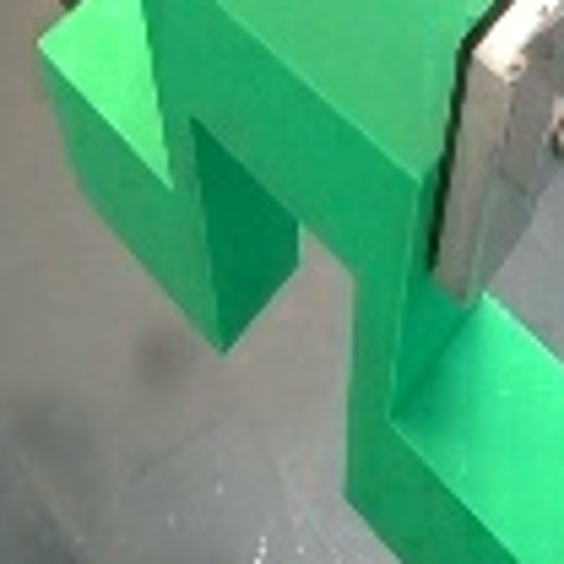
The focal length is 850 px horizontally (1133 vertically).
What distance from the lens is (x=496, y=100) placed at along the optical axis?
10.8cm

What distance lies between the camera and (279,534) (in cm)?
39.1

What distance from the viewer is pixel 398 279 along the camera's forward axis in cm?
13.7

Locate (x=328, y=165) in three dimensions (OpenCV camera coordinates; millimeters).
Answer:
(7, -14, 136)

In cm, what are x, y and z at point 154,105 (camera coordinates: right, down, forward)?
(-3.0, -3.2, 20.2)

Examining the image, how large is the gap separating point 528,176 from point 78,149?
14.2cm

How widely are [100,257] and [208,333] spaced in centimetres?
24.0

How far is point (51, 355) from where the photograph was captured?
0.428 metres

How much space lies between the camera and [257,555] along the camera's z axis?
386 millimetres

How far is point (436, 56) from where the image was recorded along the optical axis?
12.9 cm

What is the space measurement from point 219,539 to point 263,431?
4.5cm

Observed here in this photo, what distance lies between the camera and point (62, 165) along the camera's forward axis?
1.562 ft

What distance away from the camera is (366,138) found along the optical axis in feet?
0.406

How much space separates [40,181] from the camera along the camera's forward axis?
18.56 inches

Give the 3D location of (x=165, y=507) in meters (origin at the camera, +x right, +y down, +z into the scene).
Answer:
(-0.054, 0.079, 0.396)

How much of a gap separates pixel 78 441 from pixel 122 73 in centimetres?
23.3

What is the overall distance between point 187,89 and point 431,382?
65 millimetres

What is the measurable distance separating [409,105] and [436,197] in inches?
0.45
